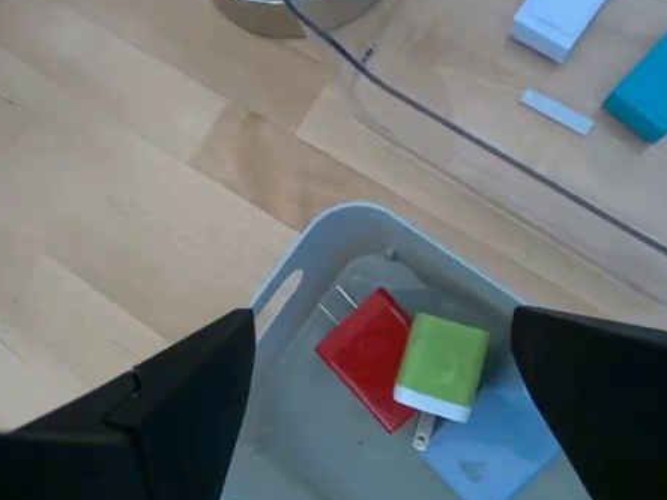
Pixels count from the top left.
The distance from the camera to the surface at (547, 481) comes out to 23.8 cm.
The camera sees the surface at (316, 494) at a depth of 25.2 cm.
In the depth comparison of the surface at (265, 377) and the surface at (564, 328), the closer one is the surface at (564, 328).
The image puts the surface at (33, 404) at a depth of 28.9 cm.
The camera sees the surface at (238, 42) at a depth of 30.4 cm.
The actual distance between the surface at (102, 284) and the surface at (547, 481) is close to 26.8 cm.
